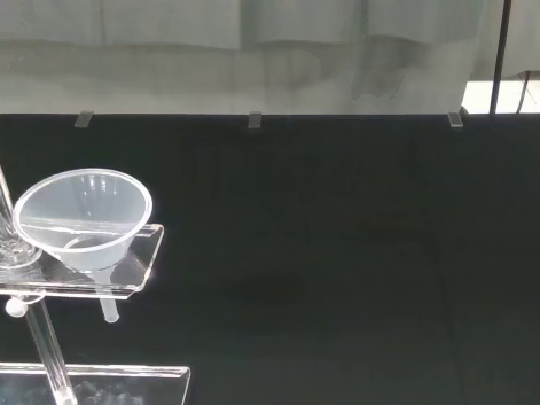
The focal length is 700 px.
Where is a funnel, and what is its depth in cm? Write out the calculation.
Location: (81, 216)
Endpoints: (37, 183), (131, 241)
Apparent span = √((131 − 37)² + (241 − 183)²) = 110 px
Physical span ≈ 8.0 cm
Depth = focal length × physical span / apparent span = 700 × 8.0 / 110 = 50.9 cm
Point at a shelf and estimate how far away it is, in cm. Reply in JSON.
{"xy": [139, 266], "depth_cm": 49.9}
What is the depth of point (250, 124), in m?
1.026
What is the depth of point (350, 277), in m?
0.766
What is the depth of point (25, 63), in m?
1.146
